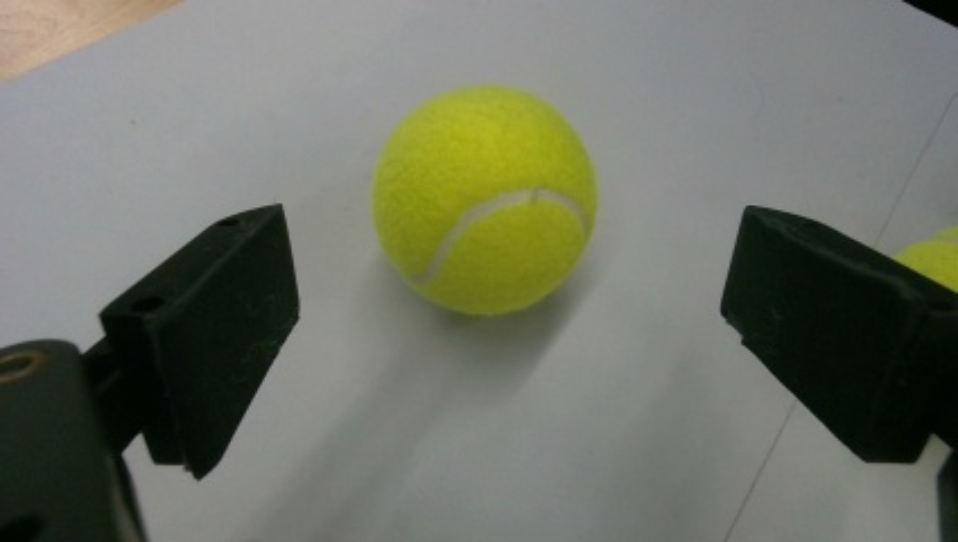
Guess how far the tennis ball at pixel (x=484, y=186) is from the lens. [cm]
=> 11.7
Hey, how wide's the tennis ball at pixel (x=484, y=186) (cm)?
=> 6.0
